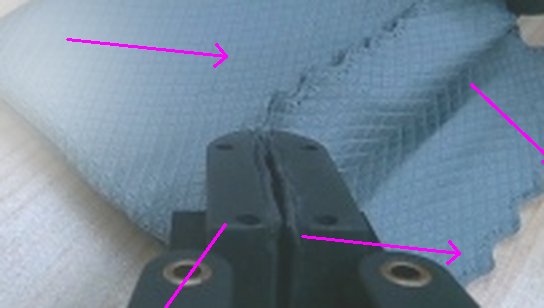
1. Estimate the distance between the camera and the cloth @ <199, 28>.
6 inches
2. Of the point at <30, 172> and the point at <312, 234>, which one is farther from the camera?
The point at <30, 172>
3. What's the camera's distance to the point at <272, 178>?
4 inches
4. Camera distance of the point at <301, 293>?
3 inches
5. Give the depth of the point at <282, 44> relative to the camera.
6 inches
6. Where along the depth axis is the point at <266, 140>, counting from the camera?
4 inches
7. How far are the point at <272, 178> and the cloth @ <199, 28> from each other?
3 inches
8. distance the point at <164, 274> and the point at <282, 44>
4 inches
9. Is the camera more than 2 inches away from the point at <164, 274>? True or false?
True
